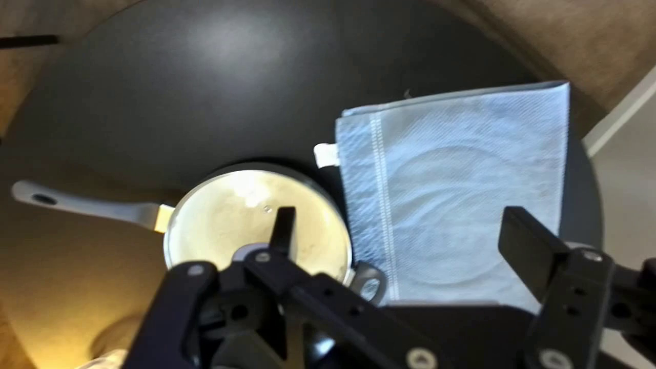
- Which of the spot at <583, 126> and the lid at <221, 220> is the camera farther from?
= spot at <583, 126>
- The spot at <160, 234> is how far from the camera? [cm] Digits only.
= 61.0
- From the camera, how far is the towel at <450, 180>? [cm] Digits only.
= 58.3
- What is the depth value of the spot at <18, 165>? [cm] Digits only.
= 56.4
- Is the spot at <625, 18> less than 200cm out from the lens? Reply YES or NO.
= YES
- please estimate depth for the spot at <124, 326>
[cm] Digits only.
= 67.4
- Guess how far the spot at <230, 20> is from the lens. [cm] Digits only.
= 49.9
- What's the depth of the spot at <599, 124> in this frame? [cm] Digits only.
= 129.1
